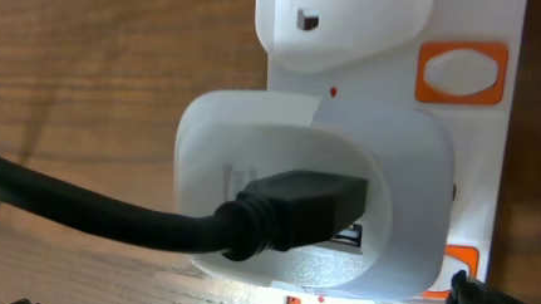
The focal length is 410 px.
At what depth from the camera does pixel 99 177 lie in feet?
0.612

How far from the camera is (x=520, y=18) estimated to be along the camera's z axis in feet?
0.354

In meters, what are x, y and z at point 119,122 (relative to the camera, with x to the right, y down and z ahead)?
(-0.068, -0.013, 0.179)

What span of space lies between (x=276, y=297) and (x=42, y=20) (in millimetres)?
169

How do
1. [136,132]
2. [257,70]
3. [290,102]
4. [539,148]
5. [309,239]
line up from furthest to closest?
1. [136,132]
2. [257,70]
3. [539,148]
4. [290,102]
5. [309,239]

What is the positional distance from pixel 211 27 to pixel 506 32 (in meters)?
0.098

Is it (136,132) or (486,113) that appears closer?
(486,113)

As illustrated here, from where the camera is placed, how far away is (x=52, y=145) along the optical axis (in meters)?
0.195

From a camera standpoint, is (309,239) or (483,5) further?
(483,5)

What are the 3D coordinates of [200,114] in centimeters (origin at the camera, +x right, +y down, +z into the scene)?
(-1.8, -0.9, 10.0)

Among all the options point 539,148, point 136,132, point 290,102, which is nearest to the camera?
point 290,102

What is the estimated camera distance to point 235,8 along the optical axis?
0.511ft

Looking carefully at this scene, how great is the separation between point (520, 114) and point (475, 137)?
1.06 inches

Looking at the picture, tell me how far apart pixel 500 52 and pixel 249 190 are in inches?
3.22

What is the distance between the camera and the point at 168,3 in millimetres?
165

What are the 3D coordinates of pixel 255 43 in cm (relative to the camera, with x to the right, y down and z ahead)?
(-0.6, -4.0, 15.4)

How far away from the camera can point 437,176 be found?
8.5cm

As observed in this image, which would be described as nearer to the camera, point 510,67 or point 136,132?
point 510,67

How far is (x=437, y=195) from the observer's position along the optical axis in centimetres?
8.4

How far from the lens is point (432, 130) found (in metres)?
0.089

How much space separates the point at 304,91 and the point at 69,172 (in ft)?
0.438

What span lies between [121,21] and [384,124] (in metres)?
0.133

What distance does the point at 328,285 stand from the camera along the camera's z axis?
91 mm
